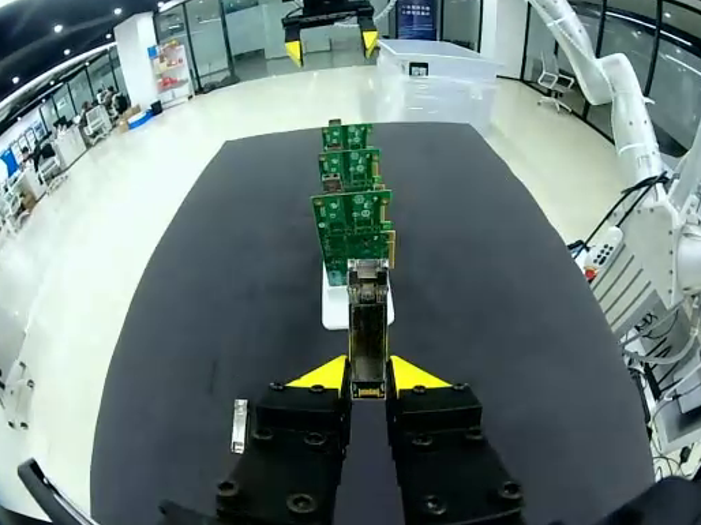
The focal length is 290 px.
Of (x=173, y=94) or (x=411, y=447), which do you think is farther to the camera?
(x=173, y=94)

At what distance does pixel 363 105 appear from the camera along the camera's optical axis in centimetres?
306.9

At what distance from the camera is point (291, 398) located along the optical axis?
7.9 cm

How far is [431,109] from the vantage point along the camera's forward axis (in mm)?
2149

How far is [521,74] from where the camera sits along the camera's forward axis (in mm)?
3803

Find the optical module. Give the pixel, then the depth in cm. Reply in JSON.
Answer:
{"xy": [368, 329], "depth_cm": 10.9}

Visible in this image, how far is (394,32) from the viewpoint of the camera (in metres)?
3.828

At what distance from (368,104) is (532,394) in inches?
138.22

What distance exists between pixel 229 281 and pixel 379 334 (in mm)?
321

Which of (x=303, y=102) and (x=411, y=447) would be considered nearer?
(x=411, y=447)

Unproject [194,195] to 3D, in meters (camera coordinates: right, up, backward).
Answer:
(-0.334, 0.137, -0.534)

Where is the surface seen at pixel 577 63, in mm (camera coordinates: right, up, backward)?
(541, 487, -401)

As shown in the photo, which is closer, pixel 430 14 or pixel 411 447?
pixel 411 447

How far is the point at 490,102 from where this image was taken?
209.2 cm

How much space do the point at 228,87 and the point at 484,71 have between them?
4941 millimetres

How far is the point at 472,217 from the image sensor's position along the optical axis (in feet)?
1.391

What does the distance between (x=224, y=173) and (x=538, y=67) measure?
576.7 centimetres

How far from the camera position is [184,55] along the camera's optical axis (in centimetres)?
384.8
